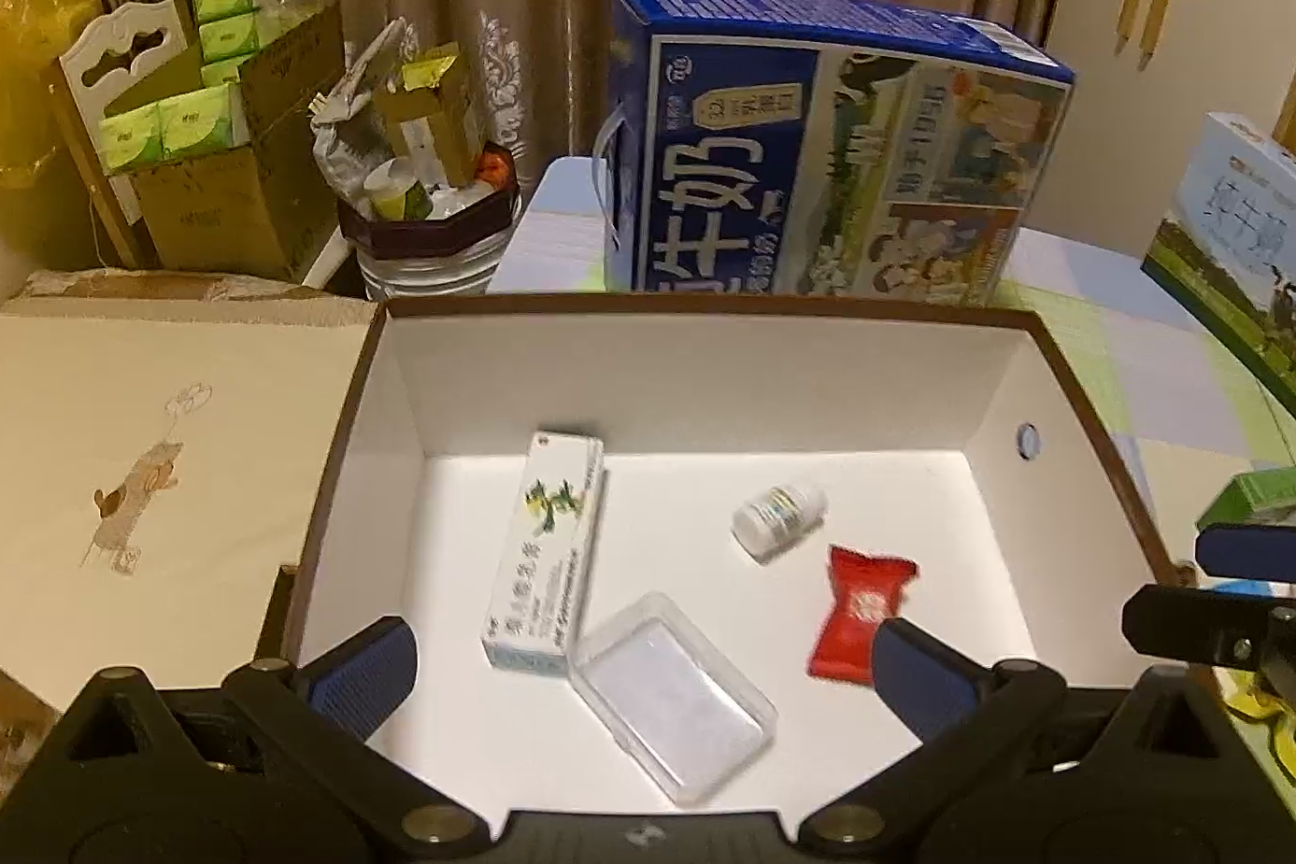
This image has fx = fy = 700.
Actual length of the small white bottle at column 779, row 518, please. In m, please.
0.052m

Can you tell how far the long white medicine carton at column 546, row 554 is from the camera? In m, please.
0.326m

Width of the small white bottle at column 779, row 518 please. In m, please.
0.034m

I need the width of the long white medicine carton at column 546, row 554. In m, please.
0.042m

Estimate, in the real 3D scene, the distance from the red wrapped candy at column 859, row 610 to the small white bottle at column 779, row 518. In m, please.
0.063m

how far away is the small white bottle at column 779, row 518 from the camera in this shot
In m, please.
0.350m

